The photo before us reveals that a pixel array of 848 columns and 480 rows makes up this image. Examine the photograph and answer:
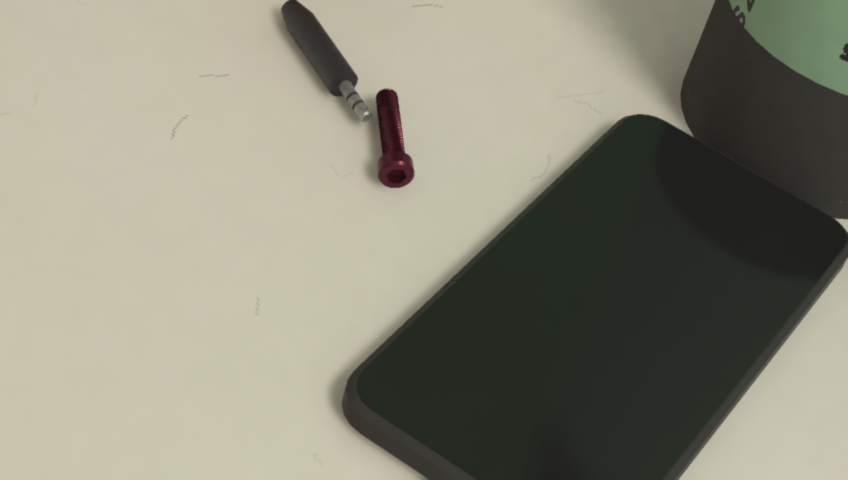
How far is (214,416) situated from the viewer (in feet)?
1.354

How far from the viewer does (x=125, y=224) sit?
0.450 m

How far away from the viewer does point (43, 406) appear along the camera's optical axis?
40.4cm

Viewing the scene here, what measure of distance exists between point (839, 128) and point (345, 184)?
130 millimetres

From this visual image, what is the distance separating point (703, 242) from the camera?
0.479m

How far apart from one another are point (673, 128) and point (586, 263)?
0.216 feet

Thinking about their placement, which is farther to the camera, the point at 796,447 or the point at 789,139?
the point at 789,139

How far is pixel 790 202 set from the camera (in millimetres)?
499

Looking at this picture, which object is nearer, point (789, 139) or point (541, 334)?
point (541, 334)

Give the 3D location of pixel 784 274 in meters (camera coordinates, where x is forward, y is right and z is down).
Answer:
(0.477, 0.091, 0.009)

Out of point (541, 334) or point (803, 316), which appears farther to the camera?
point (803, 316)

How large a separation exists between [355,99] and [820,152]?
0.123 m

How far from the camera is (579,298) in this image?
45.4 cm

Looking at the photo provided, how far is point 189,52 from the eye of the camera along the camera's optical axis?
50.2 centimetres

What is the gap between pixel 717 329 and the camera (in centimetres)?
45.6

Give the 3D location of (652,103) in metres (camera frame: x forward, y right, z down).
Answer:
(0.531, 0.064, -0.038)

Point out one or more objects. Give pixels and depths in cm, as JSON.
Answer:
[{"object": "bolt", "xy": [392, 143], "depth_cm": 48.2}]

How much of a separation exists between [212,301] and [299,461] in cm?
5.0
